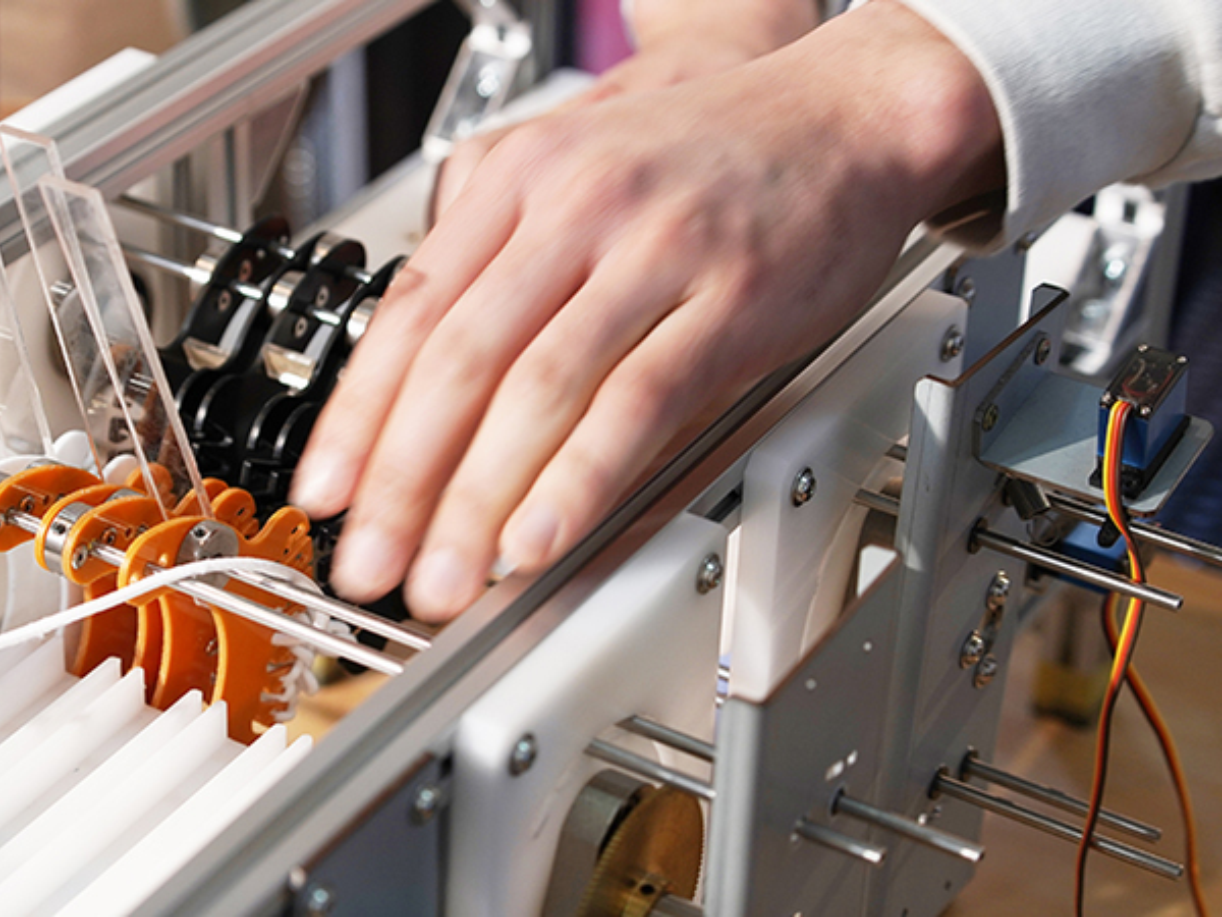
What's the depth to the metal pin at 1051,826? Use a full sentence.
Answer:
The photo places the metal pin at 1051,826 at a depth of 23.4 inches.
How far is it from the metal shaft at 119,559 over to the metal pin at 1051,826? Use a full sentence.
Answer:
The distance separating the metal shaft at 119,559 and the metal pin at 1051,826 is roughly 8.4 inches.
